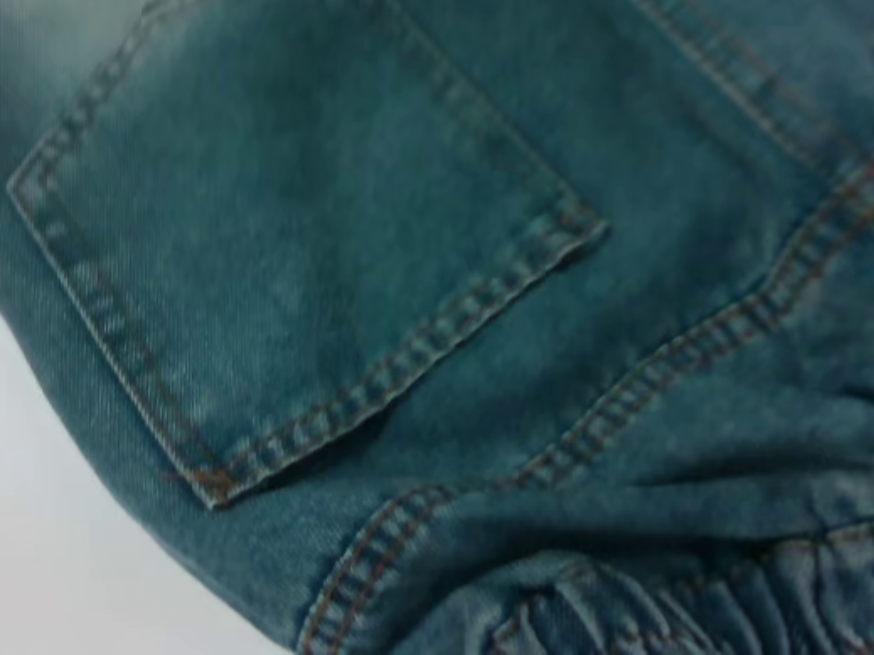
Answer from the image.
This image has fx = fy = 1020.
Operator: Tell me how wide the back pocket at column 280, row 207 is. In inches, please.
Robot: 4.6 inches.
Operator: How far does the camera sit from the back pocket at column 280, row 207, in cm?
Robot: 26.3 centimeters.
